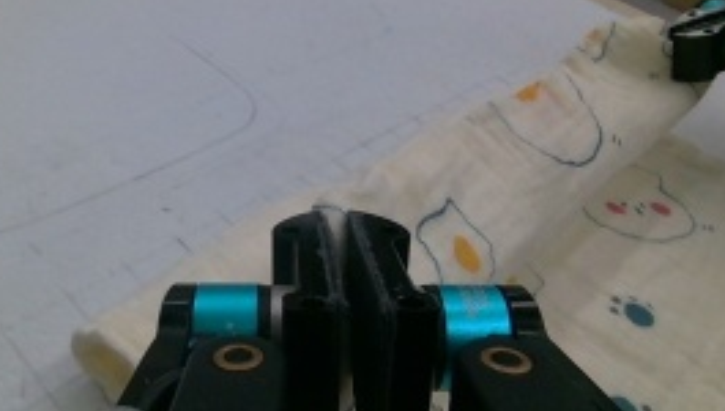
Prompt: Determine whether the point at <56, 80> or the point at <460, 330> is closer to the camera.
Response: The point at <460, 330>

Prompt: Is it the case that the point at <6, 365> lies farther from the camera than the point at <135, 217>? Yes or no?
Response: No

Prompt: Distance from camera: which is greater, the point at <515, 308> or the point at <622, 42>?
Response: The point at <622, 42>

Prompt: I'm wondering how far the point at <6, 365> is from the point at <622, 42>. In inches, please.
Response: About 10.7 inches

